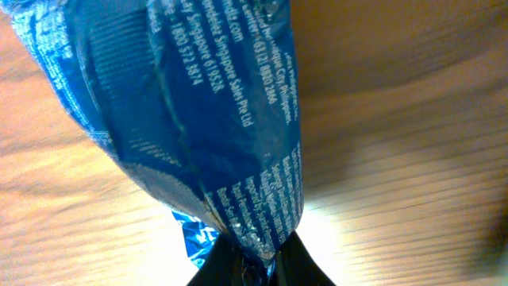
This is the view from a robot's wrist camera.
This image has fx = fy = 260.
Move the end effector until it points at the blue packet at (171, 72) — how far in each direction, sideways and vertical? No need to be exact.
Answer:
2 centimeters left and 6 centimeters up.
